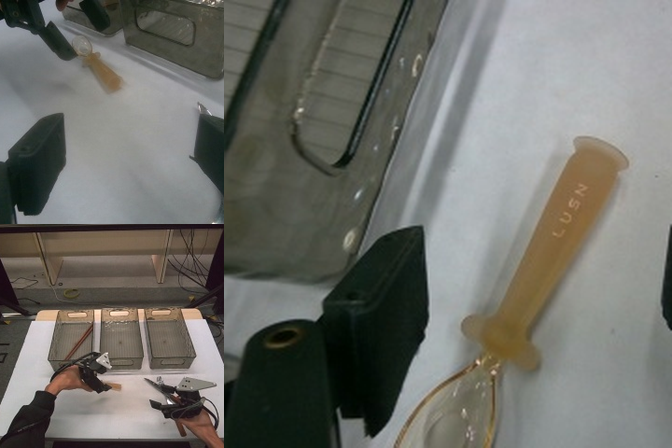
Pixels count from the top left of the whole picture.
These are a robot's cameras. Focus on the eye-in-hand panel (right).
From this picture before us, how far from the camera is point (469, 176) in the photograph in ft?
0.51

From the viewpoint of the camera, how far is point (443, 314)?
14.6cm

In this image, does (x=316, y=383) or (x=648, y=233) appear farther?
(x=648, y=233)

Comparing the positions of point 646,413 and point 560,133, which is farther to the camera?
point 560,133

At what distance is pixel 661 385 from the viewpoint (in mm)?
127

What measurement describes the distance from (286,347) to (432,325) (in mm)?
84

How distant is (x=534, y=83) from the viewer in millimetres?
159

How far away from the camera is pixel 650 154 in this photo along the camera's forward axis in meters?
0.14

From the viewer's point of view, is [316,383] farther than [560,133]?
No

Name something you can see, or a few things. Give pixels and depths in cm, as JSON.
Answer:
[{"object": "amber handle", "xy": [566, 232], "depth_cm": 13.3}]

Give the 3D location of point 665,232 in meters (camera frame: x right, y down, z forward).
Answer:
(0.079, 0.003, 0.137)

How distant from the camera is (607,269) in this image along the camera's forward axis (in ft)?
0.45

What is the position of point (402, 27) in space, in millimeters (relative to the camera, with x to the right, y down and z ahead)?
(-15, -66, 138)

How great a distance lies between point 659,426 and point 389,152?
0.443ft

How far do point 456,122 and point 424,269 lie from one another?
83 millimetres

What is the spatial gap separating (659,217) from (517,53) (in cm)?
8.7

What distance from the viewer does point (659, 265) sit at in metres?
0.14

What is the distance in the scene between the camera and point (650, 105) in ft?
0.49
